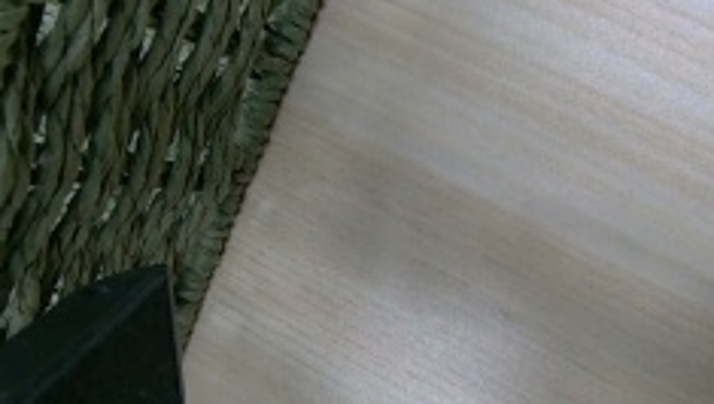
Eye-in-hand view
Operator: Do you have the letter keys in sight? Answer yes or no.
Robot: No.
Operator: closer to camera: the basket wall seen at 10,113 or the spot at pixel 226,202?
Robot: basket wall seen at 10,113
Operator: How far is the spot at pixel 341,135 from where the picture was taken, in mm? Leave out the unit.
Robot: 140
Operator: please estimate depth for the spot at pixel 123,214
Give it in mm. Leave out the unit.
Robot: 116
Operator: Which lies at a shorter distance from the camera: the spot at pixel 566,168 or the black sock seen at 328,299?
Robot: Can't see any black sock.
